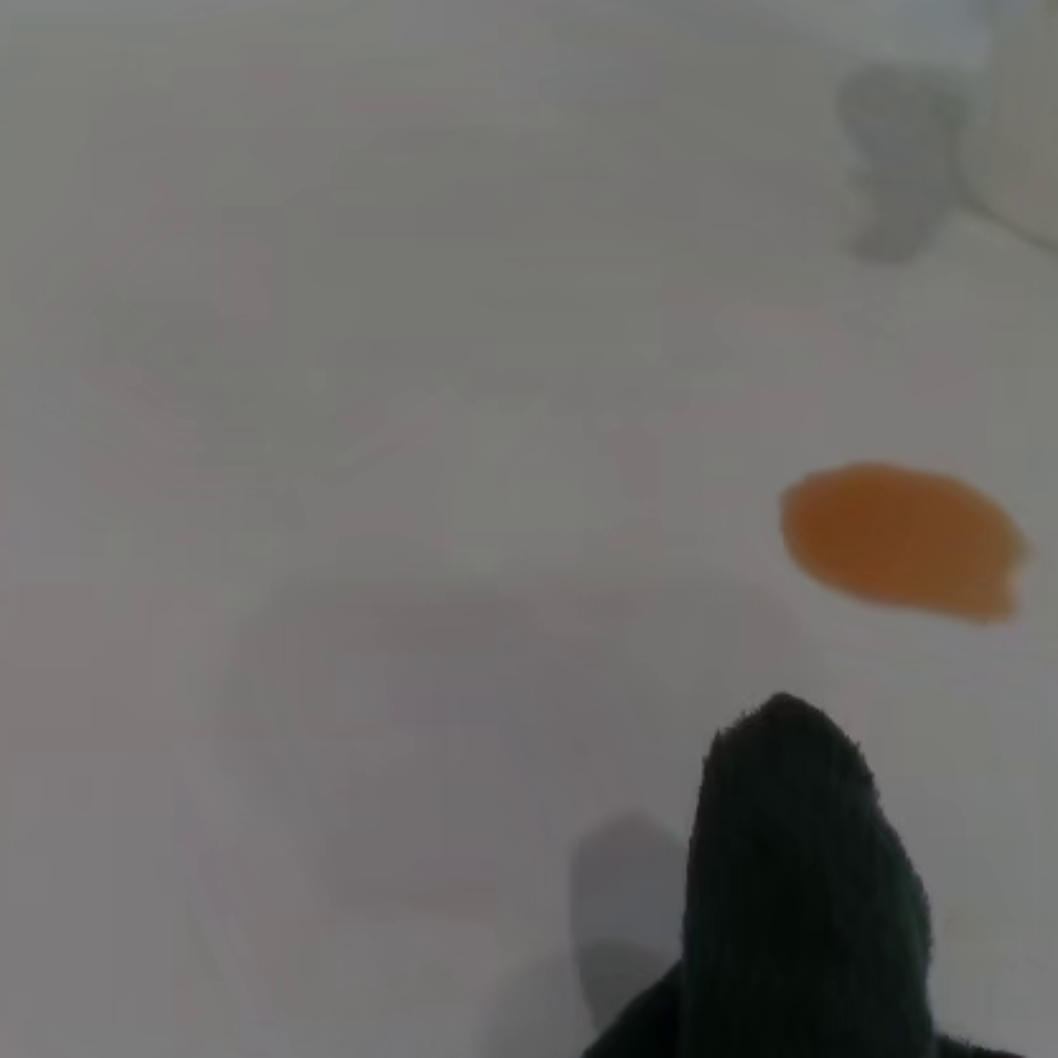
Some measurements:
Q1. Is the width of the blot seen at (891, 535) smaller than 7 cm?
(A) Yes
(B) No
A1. A

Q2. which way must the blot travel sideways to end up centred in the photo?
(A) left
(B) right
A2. A

